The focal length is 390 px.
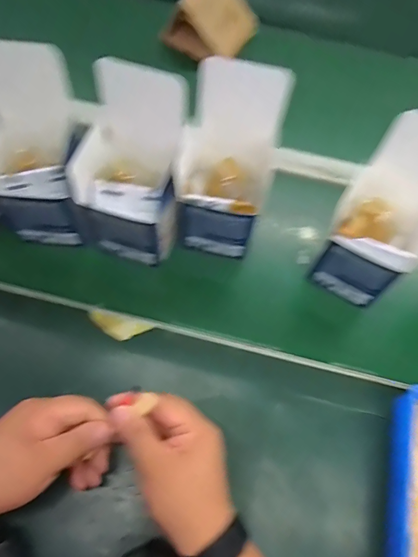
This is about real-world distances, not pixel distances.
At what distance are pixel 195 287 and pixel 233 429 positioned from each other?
18.8 cm

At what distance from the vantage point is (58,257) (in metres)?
0.487

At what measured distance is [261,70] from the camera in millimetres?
373

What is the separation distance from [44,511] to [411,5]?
95.8 centimetres

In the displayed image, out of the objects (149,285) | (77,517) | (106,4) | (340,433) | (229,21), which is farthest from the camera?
(106,4)

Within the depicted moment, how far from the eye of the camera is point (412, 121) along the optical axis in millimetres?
359

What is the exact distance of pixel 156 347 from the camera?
425 millimetres

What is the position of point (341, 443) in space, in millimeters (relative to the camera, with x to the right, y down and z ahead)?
(133, 167, 384)

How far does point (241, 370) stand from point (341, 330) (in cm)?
15.8

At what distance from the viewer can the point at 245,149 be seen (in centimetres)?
42.1

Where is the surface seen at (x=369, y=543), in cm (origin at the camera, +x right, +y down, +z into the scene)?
(15.2, 25.1, 35.1)

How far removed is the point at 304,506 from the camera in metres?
0.361

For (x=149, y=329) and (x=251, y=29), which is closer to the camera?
(x=149, y=329)

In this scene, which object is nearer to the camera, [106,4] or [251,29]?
[251,29]

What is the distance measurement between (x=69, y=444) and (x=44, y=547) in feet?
0.329

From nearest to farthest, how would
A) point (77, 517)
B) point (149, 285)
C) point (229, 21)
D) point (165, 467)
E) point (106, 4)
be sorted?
point (165, 467) < point (77, 517) < point (149, 285) < point (229, 21) < point (106, 4)

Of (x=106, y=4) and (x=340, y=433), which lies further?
(x=106, y=4)

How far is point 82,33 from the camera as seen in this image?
4.123 ft

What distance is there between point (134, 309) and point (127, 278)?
0.046 metres

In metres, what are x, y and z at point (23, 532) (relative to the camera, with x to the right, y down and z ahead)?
(-0.159, 0.218, 0.319)

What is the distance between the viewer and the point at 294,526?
354mm

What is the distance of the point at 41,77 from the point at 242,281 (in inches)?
11.86

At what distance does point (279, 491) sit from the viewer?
365mm
